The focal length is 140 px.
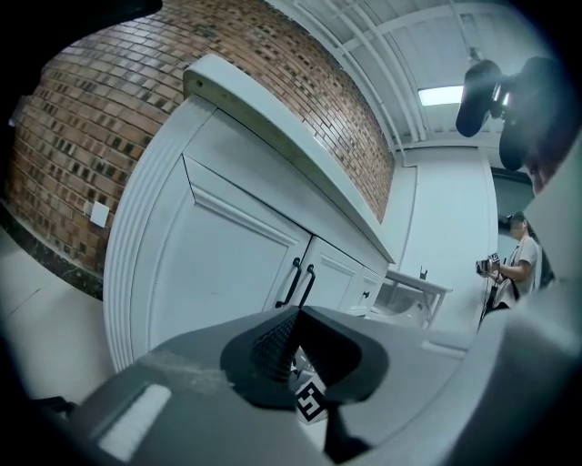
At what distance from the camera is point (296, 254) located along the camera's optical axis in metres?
0.289

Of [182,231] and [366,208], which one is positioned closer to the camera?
[182,231]

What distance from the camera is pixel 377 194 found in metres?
1.485

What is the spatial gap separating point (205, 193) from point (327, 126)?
3.552 feet

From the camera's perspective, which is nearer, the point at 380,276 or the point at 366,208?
the point at 366,208

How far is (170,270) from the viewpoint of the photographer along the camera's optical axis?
6.12 inches

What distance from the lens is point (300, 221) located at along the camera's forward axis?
0.276 meters

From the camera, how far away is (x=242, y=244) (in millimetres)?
219

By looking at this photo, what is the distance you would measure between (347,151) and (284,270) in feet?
3.884

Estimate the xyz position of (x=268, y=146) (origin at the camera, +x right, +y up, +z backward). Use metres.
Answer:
(-0.044, 0.150, -0.207)

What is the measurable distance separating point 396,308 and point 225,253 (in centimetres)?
146.9

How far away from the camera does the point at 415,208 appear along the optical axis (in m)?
1.418

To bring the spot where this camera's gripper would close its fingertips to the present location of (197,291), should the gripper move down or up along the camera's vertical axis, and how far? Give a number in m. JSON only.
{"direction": "down", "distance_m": 0.038}

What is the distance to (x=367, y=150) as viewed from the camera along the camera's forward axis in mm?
1219

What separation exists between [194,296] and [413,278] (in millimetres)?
1202

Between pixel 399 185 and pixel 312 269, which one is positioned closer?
pixel 312 269

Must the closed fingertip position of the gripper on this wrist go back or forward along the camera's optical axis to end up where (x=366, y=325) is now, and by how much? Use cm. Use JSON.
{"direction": "back", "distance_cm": 4.1}

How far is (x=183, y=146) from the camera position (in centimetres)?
13.7

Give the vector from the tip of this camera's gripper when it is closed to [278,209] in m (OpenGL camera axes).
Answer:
(-0.036, 0.098, -0.133)

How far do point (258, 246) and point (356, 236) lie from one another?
1.038 feet

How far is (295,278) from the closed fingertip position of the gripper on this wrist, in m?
0.173

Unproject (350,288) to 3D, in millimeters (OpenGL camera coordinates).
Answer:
(202, -193, -456)

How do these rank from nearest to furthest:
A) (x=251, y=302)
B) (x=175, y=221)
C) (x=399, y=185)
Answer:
1. (x=175, y=221)
2. (x=251, y=302)
3. (x=399, y=185)

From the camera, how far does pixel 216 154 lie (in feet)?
0.546

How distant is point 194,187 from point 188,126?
0.092 metres

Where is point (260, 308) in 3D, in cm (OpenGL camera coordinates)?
(-7.0, -15.4, -25.9)

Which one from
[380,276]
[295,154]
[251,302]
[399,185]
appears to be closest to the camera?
[295,154]
